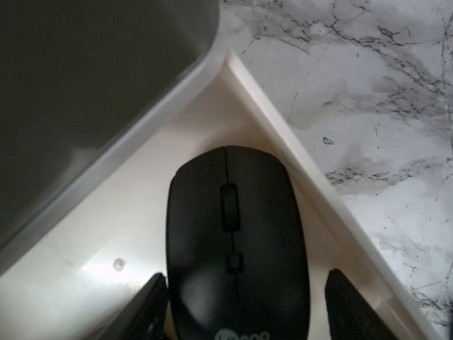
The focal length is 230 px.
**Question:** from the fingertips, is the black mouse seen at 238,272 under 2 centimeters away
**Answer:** yes

